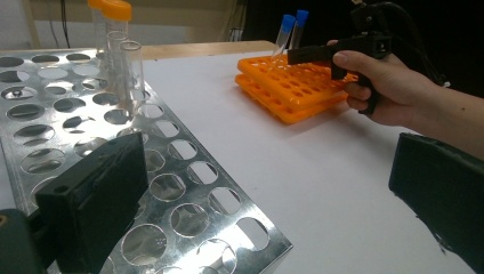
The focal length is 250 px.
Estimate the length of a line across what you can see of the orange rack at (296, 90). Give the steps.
Physical size ≈ 16.6 cm
Edge pixels: (236, 75), (337, 103)
Apparent size = √((337 - 236)² + (103 - 75)²) = 105 px
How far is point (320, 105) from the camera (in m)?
0.372
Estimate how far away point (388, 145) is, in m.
0.387
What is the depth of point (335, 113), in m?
0.426
